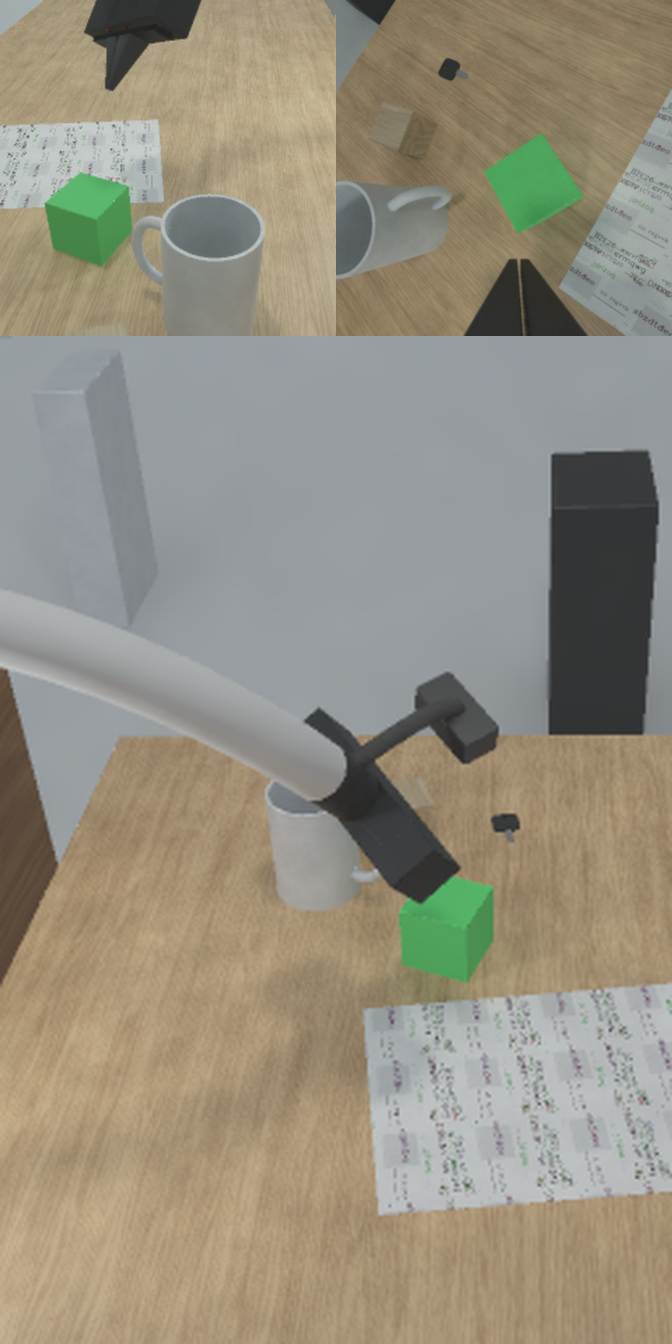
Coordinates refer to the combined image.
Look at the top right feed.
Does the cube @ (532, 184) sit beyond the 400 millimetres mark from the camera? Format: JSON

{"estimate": false}

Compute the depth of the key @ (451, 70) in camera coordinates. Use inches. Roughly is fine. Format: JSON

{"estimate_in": 12}

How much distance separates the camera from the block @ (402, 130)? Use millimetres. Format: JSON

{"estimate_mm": 268}

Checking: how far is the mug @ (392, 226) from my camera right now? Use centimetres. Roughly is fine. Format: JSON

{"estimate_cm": 20}

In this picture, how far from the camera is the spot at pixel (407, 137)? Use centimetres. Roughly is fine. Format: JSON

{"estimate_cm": 27}

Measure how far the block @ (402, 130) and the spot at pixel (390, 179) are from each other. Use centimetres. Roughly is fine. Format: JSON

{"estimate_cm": 9}

